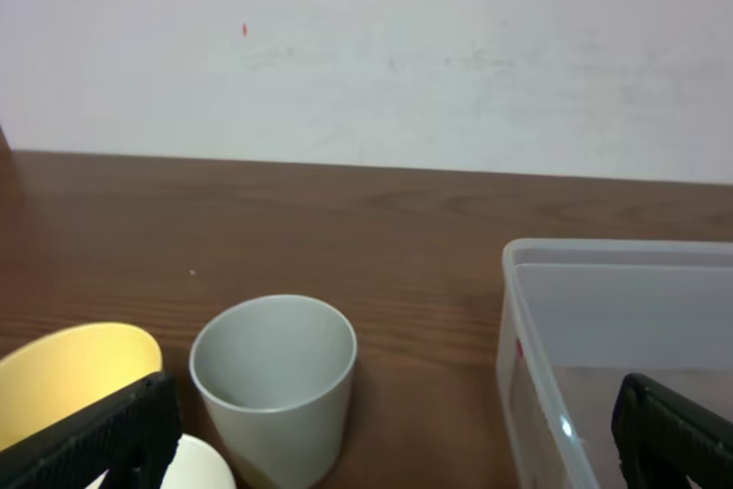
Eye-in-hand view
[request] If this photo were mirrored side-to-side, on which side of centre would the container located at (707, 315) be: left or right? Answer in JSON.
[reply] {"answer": "left"}
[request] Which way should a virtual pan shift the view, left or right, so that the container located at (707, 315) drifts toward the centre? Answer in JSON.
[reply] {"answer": "right"}
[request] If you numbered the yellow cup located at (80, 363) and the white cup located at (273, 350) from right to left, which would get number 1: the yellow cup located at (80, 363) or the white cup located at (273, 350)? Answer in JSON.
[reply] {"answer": "the white cup"}
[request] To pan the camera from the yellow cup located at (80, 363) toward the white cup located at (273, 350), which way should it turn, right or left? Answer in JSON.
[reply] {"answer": "right"}
